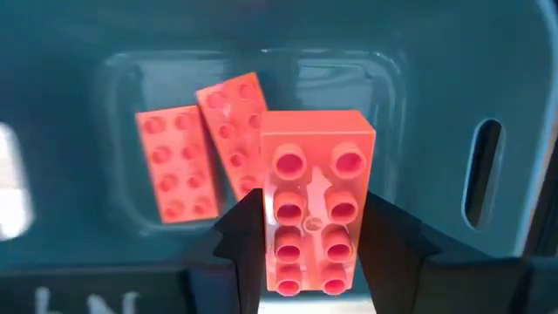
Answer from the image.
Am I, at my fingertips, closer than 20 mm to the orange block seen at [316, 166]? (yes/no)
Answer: No.
